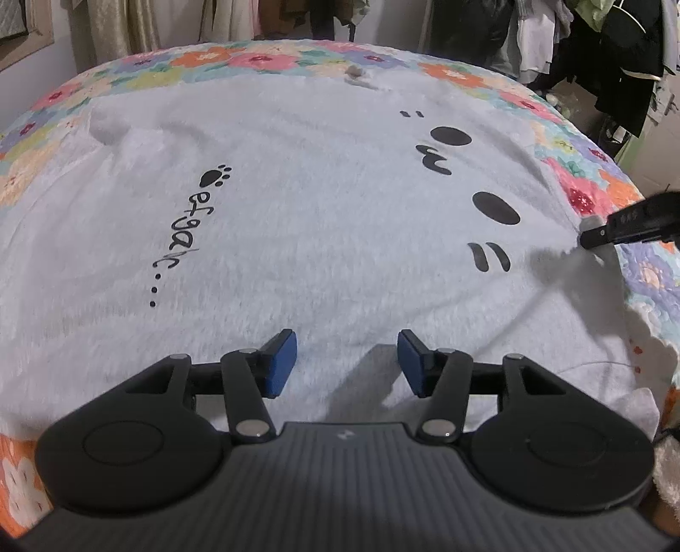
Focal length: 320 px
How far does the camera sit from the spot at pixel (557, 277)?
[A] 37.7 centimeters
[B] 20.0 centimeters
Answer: [B] 20.0 centimeters
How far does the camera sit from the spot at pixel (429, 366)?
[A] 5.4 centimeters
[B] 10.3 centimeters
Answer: [B] 10.3 centimeters
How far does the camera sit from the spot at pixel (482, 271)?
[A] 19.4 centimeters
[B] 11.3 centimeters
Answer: [A] 19.4 centimeters
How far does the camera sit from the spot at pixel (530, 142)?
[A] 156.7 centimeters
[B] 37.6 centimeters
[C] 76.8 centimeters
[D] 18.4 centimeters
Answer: [B] 37.6 centimeters
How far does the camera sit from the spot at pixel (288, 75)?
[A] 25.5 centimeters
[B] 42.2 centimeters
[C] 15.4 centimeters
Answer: [B] 42.2 centimeters
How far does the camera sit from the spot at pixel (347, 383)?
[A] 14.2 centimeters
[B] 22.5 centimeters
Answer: [A] 14.2 centimeters
